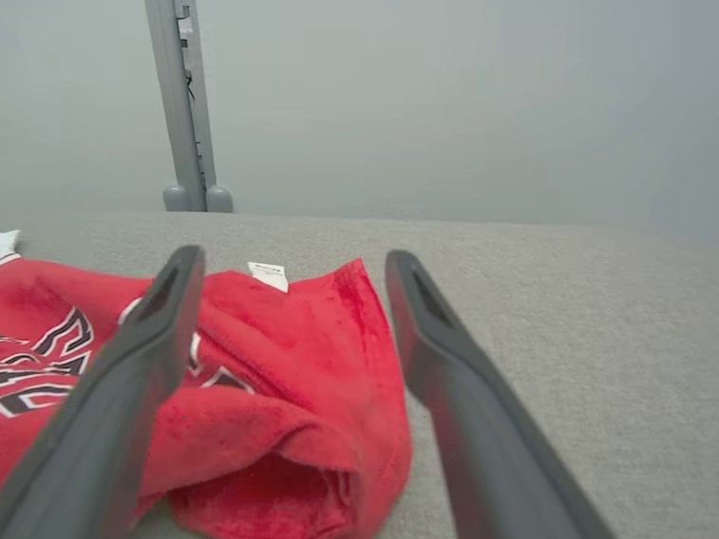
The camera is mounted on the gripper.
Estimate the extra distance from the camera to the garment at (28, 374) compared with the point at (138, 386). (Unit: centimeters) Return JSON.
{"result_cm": 10.4}

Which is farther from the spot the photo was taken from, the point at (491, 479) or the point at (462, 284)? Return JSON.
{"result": "point at (462, 284)"}

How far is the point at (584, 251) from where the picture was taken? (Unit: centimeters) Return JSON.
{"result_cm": 38.4}

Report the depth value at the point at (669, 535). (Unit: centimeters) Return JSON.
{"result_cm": 20.2}

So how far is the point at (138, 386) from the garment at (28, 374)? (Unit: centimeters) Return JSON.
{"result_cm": 14.5}

